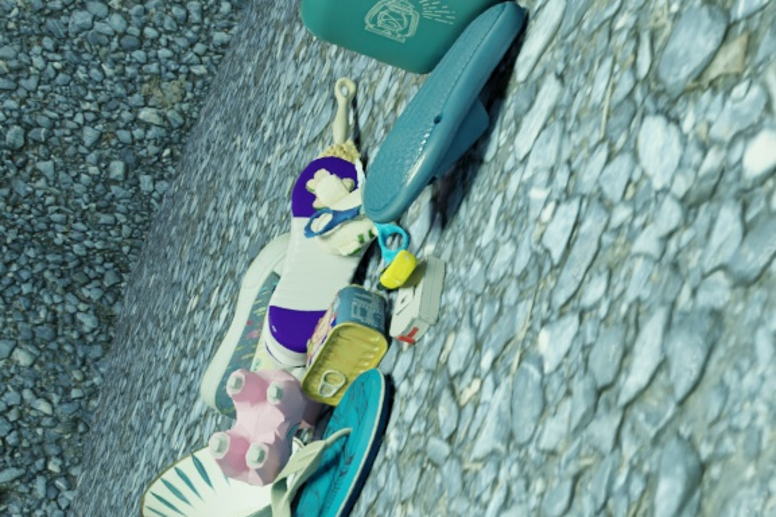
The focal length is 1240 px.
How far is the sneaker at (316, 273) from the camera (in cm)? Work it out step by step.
Edges: (339, 155), (297, 369)
Physical size parallel to the image plane ≈ 22.5 cm
Size in the image = √((339 - 297)² + (369 - 155)²) = 218 px
Depth = focal length · physical size / size in the image = 1240 · 22.5 / 218 = 128.0 cm
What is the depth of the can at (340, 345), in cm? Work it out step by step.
Edges: (379, 292), (312, 399)
Physical size parallel to the image plane ≈ 11.5 cm
Size in the image = √((379 - 312)² + (399 - 292)²) = 126 px
Depth = focal length · physical size / size in the image = 1240 · 11.5 / 126 = 113.2 cm
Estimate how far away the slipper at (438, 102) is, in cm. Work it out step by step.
Edges: (521, 6), (372, 221)
Physical size parallel to the image plane ≈ 21.6 cm
Size in the image = √((521 - 372)² + (221 - 6)²) = 262 px
Depth = focal length · physical size / size in the image = 1240 · 21.6 / 262 = 102.2 cm
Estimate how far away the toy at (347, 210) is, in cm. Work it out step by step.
Edges: (307, 188), (405, 246)
Physical size parallel to the image plane ≈ 11.1 cm
Size in the image = √((405 - 307)² + (246 - 188)²) = 114 px
Depth = focal length · physical size / size in the image = 1240 · 11.1 / 114 = 120.7 cm
